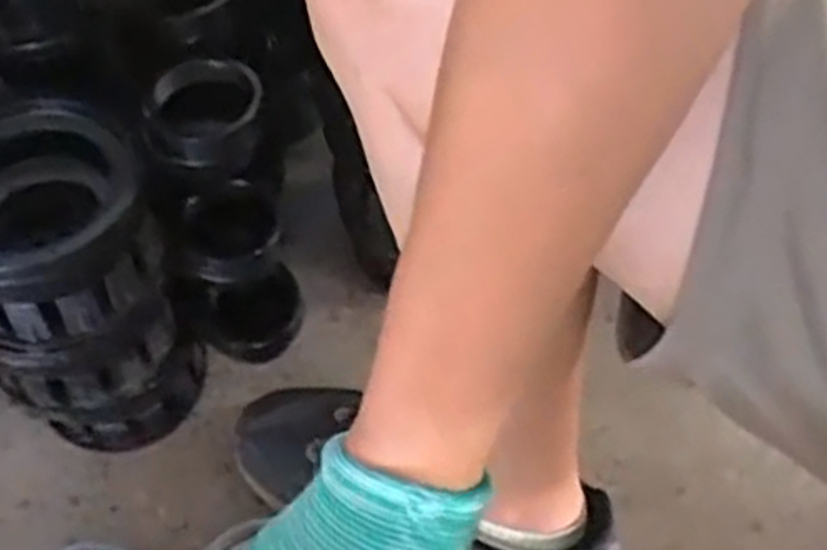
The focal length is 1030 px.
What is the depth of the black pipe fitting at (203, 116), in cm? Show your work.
Edges: (143, 118), (263, 118)
Actual size ≈ 7.7 cm
Apparent size = 263 - 143 = 120 px
Distance from the camera = focal length × actual size / apparent size = 1030 × 7.7 / 120 = 66.1 cm
